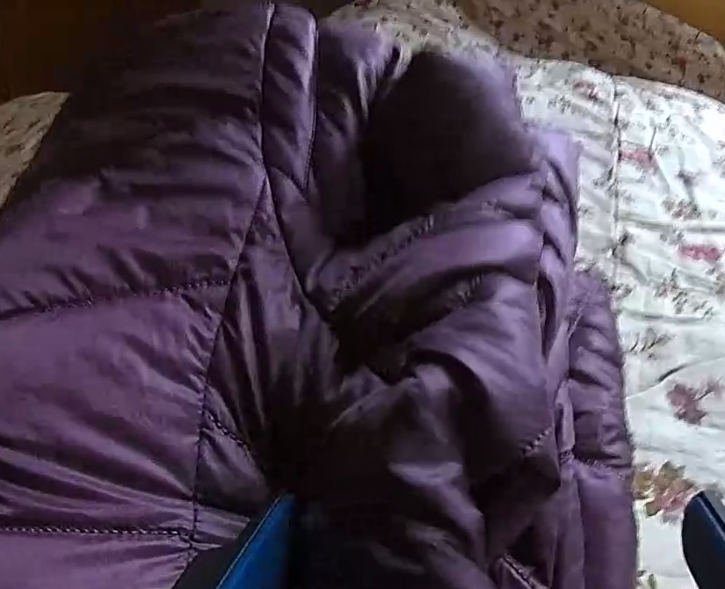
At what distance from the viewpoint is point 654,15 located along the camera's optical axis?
762mm

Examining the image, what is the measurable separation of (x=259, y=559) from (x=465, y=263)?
0.078m

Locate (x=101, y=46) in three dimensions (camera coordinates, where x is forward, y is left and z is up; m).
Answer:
(1.294, 0.774, 0.702)

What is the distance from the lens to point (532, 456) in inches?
3.60

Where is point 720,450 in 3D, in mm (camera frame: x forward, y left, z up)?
(169, -136, -59)

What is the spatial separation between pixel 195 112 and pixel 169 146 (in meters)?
0.017

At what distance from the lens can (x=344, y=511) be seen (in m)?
0.092

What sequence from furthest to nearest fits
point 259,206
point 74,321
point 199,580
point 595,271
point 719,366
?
point 595,271 > point 719,366 > point 259,206 > point 74,321 > point 199,580

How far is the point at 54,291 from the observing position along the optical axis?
121 millimetres

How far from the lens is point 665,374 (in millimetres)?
201

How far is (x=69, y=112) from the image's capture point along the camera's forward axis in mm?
205

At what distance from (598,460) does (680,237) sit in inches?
8.02

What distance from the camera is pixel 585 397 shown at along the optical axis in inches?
5.84

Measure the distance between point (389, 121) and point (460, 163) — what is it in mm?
29

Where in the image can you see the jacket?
[280,333]

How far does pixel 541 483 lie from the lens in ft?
0.301

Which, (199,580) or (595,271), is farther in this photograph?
(595,271)

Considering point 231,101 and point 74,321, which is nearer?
point 74,321
